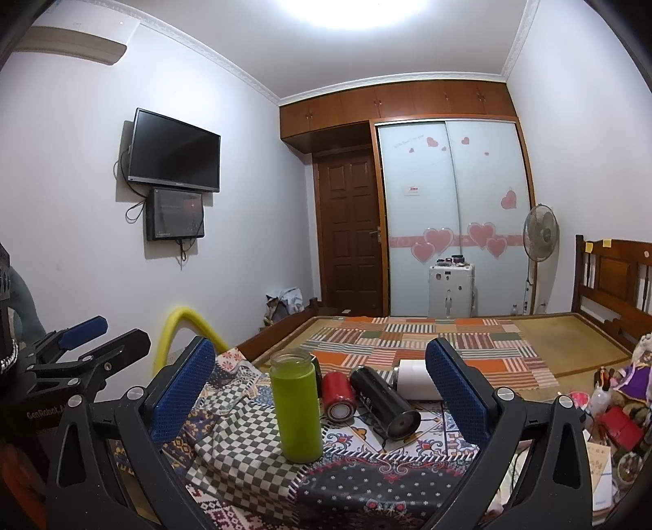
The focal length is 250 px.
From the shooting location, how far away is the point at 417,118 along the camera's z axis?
196.8cm

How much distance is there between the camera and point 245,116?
1.92 meters

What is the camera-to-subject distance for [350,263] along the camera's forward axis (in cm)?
308.4

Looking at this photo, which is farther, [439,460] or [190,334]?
[190,334]

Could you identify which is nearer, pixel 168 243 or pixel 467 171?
pixel 168 243

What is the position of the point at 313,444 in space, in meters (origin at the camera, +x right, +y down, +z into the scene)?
(-0.008, 0.251, 0.299)

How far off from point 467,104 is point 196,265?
2750mm

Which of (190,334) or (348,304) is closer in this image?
(190,334)

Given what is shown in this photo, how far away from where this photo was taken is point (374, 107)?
6.903ft

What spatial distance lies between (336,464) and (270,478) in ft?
0.33

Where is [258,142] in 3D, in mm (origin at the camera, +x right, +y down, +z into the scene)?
(-574, -1218, 2135)

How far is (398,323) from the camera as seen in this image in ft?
4.70

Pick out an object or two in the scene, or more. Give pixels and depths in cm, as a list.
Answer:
- black cup (385, 402): 36.4 cm
- red cup (338, 394): 41.0 cm
- white cup (416, 379): 41.4 cm

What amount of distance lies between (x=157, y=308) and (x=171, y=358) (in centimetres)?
31.6

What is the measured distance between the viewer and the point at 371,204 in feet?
9.45

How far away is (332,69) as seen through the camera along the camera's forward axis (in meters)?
1.87

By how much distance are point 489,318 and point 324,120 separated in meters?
2.36

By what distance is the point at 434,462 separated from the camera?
26.0 cm
